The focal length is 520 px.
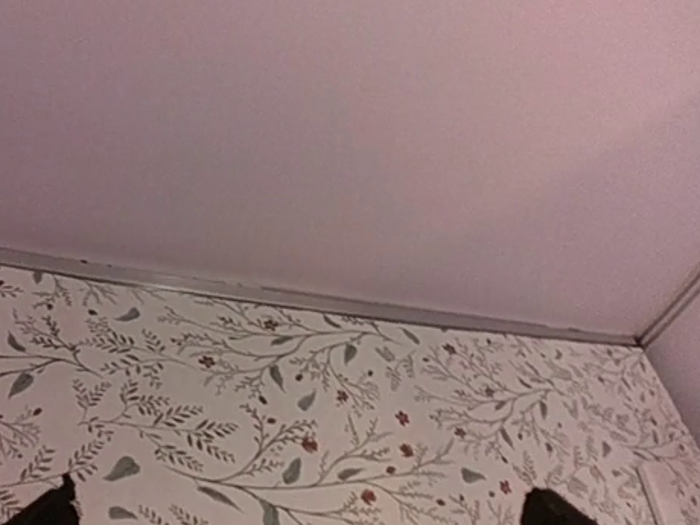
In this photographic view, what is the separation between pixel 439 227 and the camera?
60.7 cm

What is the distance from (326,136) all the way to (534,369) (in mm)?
445

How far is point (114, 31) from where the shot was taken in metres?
0.368

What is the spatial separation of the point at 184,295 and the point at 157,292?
3.0 centimetres

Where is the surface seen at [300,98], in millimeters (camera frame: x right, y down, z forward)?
(-43, -150, 455)

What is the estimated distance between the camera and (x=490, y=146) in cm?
54.2

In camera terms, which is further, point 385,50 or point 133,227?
point 133,227

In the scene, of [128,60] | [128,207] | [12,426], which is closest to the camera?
[12,426]

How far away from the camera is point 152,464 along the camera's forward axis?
0.383 metres

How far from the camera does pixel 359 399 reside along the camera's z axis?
530 mm

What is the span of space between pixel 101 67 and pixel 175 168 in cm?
12.4

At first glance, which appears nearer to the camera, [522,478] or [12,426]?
[12,426]

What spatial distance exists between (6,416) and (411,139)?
0.457 metres

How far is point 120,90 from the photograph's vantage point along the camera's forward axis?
40.5 cm

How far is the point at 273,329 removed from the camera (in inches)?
21.81

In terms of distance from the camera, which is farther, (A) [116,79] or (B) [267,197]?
(B) [267,197]

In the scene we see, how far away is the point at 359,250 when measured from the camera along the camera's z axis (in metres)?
0.602

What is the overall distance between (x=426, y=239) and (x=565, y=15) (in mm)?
300

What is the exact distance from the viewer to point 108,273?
0.511 meters

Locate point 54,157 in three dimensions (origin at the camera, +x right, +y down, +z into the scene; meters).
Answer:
(-0.278, -0.101, 0.429)

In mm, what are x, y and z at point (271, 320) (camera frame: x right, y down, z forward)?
(-86, 63, 562)

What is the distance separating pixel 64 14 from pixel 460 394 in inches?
22.45

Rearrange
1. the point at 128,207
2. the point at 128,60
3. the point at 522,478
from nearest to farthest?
1. the point at 128,60
2. the point at 128,207
3. the point at 522,478
